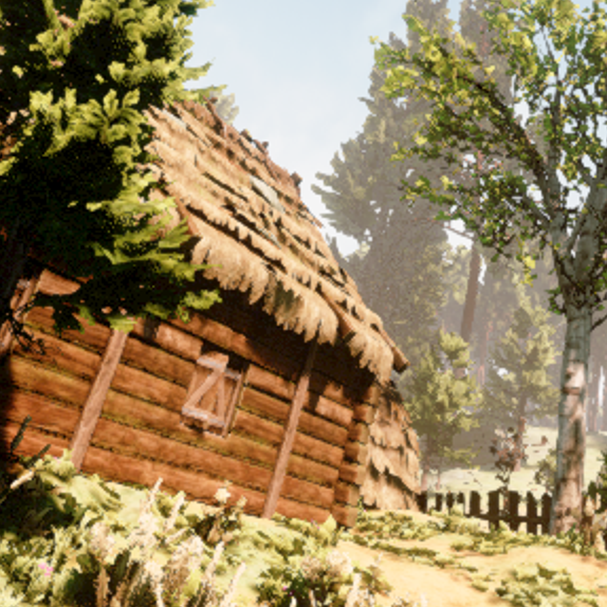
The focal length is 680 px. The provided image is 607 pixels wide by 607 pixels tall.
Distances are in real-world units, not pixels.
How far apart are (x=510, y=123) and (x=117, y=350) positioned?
1224 cm

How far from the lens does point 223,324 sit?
10.7 metres

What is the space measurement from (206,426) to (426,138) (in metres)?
17.2

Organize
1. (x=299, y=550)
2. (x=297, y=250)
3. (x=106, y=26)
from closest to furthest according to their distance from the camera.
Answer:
(x=106, y=26) < (x=299, y=550) < (x=297, y=250)

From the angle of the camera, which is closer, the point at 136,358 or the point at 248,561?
the point at 248,561

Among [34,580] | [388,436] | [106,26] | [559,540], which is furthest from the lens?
[388,436]

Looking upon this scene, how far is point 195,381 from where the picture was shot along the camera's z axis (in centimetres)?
1043

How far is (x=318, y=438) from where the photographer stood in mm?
12717

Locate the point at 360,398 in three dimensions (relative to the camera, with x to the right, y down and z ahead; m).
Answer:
(1.07, 1.76, 13.50)

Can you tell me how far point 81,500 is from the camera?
8.07 metres

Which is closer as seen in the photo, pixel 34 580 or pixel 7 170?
pixel 7 170

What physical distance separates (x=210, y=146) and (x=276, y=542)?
747 cm

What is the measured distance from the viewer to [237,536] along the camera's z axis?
8696mm

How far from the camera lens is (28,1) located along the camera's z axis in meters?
5.44

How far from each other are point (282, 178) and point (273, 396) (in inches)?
271

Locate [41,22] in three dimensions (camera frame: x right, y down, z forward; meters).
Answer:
(-2.30, -2.46, 5.57)

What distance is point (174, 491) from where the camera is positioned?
1012 cm

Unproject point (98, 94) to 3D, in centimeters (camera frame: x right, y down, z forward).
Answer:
(-164, -167, 515)

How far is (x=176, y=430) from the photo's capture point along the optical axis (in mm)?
10073

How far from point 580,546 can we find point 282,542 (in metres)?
5.26

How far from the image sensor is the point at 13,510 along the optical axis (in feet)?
24.0

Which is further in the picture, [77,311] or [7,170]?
[77,311]

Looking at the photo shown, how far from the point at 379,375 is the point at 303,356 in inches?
77.9
